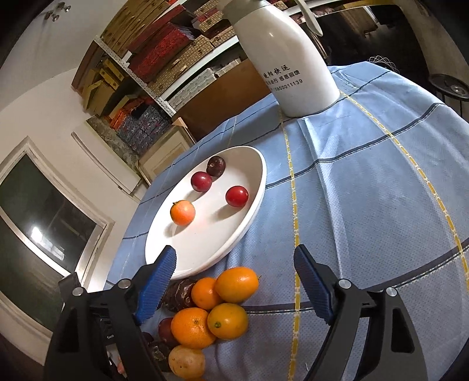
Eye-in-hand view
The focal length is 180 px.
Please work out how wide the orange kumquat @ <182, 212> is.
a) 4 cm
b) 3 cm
a
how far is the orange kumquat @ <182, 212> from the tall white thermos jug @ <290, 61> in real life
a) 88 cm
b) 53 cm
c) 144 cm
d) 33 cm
d
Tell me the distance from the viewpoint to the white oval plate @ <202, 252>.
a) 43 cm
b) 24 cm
b
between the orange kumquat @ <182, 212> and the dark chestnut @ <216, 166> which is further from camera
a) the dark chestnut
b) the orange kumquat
a
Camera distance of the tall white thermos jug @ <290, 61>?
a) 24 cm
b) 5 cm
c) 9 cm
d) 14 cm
a
